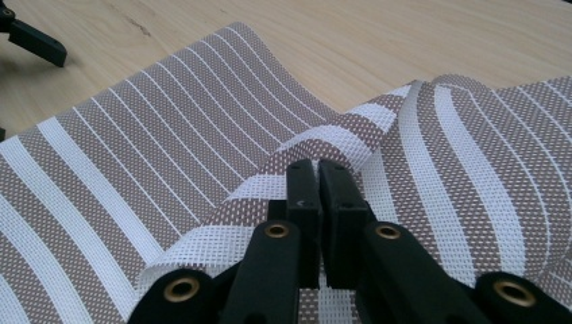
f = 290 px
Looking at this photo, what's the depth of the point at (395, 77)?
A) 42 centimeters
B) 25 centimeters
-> B
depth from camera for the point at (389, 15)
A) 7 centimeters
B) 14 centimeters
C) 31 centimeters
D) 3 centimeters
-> C
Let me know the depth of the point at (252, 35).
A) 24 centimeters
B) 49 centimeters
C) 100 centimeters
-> A
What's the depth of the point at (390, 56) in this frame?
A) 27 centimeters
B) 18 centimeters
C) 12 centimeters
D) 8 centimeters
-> A
